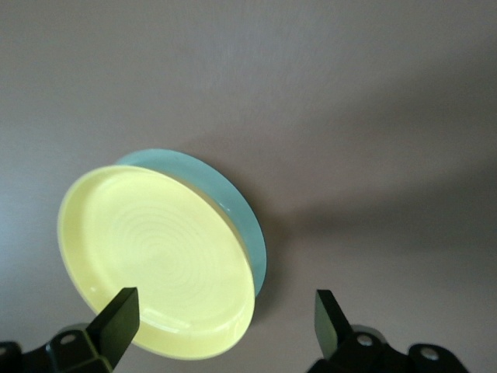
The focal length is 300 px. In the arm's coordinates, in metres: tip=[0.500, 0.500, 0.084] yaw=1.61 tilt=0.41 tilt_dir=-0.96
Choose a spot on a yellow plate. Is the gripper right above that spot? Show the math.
Yellow plate: at (137, 227)
Spot straight below the gripper: (274, 225)
Gap right in the picture ≈ -0.120 m
Gap up in the picture ≈ -0.010 m
Picture right, in the arm's axes = (cos(yaw), sin(yaw)) = (cos(1.61), sin(1.61)) = (-0.039, 0.999)
Picture up, in the arm's axes = (-sin(yaw), cos(yaw)) = (-0.999, -0.039)
Move = gap right * picture right + gap up * picture up = -0.120 * (-0.039, 0.999) + (-0.010) * (-0.999, -0.039) = (0.015, -0.119) m
Target = tip + move = (0.500, 0.500) + (0.015, -0.119) = (0.515, 0.381) m
Length of the move = sqrt(0.015^2 + (-0.119)^2) = 0.120 m
Lined up (within 0.02 m)? 0.120 >= 0.02, so no
